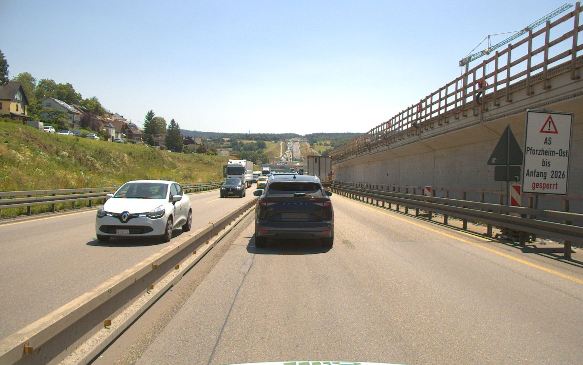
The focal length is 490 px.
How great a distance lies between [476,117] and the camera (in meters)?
22.1

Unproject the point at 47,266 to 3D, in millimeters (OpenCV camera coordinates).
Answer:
(-4216, 1406, 8319)

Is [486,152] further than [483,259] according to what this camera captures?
Yes

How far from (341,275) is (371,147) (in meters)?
41.5

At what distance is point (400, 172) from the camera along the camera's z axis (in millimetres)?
41274

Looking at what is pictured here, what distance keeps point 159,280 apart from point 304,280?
217 cm

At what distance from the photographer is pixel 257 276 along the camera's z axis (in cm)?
779

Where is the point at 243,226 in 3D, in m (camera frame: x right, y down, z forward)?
(-1.72, 1.47, 16.19)

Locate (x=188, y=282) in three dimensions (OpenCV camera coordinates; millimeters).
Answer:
(-1606, 1458, 7278)

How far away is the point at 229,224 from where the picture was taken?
1496 cm

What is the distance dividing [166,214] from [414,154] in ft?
90.8

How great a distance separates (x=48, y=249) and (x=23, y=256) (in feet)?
2.97

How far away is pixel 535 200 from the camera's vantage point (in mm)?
18784

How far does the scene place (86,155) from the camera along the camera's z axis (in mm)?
56467

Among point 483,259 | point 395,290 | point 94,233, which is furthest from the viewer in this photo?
point 94,233

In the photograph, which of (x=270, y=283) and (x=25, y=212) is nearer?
(x=270, y=283)

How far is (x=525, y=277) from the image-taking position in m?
8.00

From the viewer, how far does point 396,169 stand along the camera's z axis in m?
43.1

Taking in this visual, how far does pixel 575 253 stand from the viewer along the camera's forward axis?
10.7m

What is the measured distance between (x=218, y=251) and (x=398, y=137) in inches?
1121

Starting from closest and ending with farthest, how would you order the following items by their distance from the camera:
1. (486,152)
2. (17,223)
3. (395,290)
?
(395,290), (17,223), (486,152)

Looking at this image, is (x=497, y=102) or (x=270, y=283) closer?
(x=270, y=283)

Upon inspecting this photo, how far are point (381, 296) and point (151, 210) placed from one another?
24.3 ft
